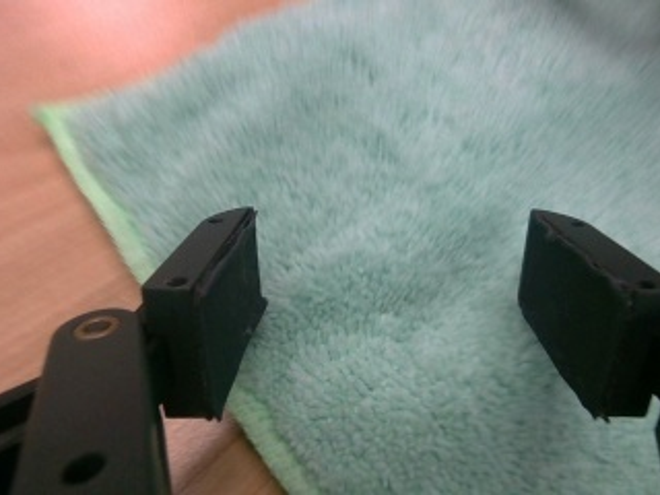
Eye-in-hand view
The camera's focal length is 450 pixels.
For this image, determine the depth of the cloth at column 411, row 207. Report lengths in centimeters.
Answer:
11.3 cm
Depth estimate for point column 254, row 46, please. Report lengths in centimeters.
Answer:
14.7 cm
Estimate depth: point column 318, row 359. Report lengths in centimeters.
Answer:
9.7 cm
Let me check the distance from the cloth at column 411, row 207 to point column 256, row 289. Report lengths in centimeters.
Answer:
4.5 cm
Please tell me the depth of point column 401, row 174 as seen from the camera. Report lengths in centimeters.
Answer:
11.7 cm
